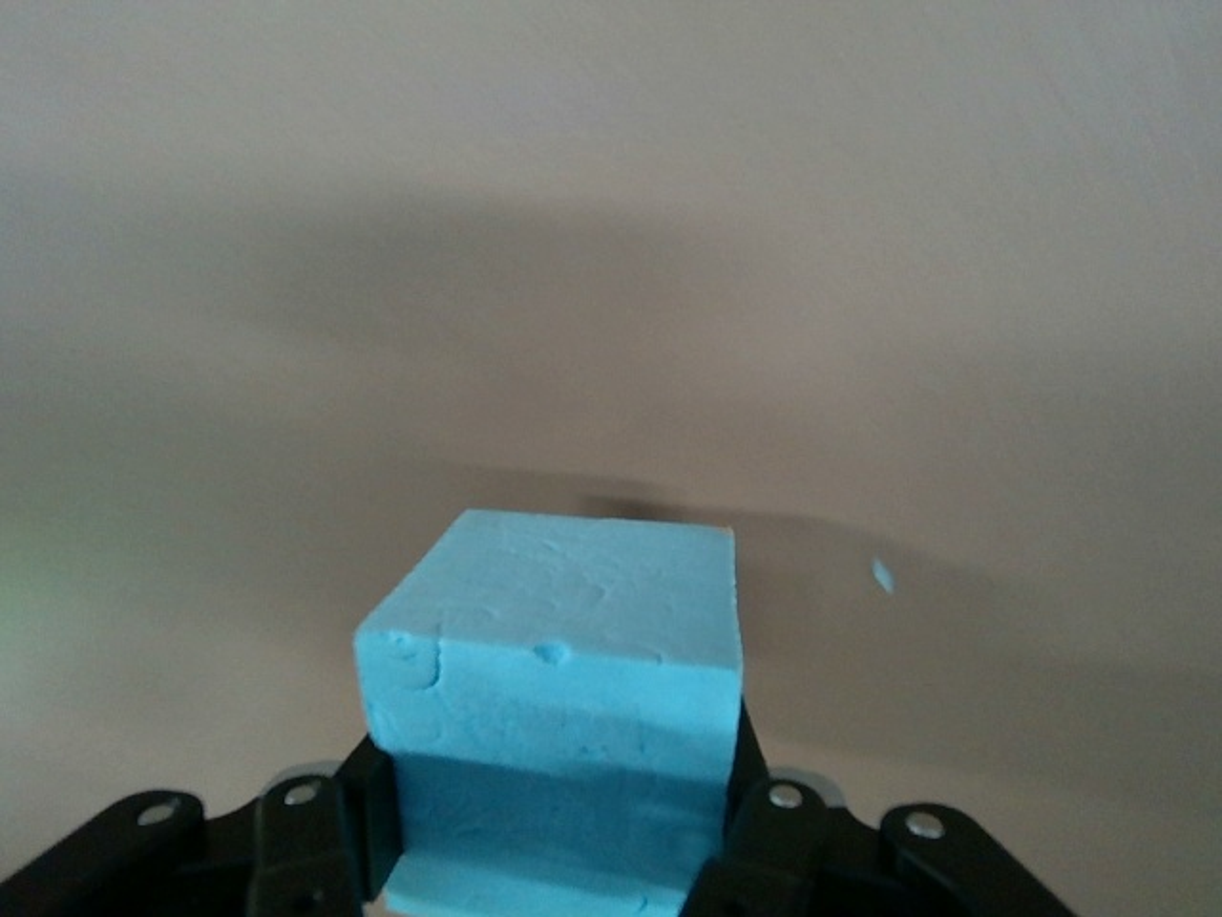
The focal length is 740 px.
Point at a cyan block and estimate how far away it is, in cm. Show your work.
Location: (548, 669)
Opposite edges: (367, 713), (737, 713)
Size in the image = 737 - 367 = 370 px
Physical size ≈ 5.9 cm
Depth = focal length * physical size / size in the image = 740 * 5.9 / 370 = 11.8 cm
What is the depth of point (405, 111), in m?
0.18
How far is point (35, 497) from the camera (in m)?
0.25
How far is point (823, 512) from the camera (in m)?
0.19
